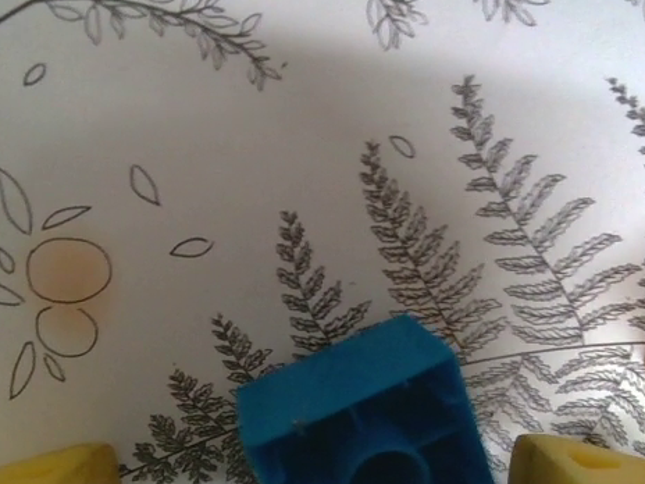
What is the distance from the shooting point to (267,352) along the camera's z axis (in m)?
0.094

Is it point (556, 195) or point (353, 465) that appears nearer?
point (353, 465)

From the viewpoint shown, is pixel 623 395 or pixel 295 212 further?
pixel 623 395

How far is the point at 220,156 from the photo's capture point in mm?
87

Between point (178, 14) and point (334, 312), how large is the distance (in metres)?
0.054

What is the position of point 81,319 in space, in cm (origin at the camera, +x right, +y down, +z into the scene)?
(-3.9, 1.3, 8.6)

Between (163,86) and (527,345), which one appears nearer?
(163,86)

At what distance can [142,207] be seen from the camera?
0.280 feet

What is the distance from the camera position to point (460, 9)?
91 mm

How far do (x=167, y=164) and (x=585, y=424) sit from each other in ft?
0.317

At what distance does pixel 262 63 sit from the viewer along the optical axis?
86 mm

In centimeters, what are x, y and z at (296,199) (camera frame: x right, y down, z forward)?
(-0.4, -0.7, 9.0)

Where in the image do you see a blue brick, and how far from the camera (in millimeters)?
[376, 472], 77 millimeters

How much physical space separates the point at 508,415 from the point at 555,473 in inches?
1.13

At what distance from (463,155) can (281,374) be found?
4.9 centimetres

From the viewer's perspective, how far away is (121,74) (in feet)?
0.267

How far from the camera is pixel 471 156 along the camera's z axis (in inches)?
3.77

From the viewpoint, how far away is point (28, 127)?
3.14 inches
